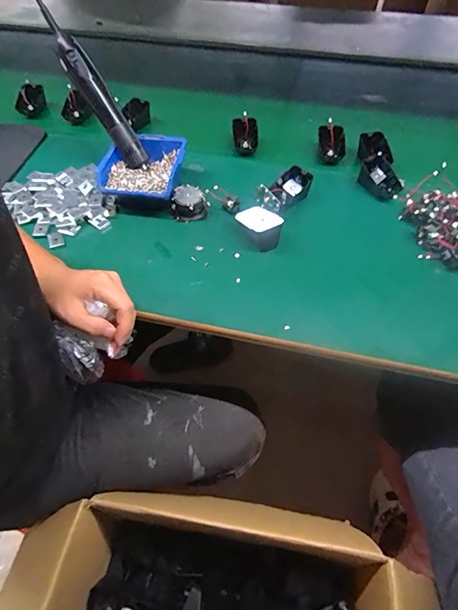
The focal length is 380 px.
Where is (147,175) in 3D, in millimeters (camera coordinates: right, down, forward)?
(-124, -196, 584)

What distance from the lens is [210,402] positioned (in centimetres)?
58.3

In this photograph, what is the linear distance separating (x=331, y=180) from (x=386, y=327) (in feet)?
0.941

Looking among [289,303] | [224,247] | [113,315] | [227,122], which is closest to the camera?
[113,315]

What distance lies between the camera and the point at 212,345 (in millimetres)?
1289

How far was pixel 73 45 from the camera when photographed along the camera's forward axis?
0.548 m

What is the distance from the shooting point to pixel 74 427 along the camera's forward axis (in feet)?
1.748

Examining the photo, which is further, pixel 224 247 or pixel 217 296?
pixel 224 247

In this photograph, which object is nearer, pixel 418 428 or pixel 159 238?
pixel 159 238

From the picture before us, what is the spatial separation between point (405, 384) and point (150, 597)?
824 mm

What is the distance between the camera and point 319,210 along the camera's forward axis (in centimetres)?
60.7

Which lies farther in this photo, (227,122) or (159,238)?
(227,122)

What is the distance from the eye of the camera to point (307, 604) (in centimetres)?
52.3

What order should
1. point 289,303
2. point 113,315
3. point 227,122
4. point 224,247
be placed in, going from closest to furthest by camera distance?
point 113,315, point 289,303, point 224,247, point 227,122

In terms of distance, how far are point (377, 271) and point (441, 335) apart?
12.1 centimetres

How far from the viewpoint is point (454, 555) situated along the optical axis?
0.483 m

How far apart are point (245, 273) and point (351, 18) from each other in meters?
1.094

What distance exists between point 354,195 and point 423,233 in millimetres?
130

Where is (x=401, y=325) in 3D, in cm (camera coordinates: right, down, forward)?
(21.4, 2.6, 47.9)

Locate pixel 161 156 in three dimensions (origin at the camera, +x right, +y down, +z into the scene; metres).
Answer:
(-0.109, -0.241, 0.623)

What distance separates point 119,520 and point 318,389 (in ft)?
2.393

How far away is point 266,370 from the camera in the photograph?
122.5 centimetres

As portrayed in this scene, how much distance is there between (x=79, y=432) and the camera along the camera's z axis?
20.94 inches
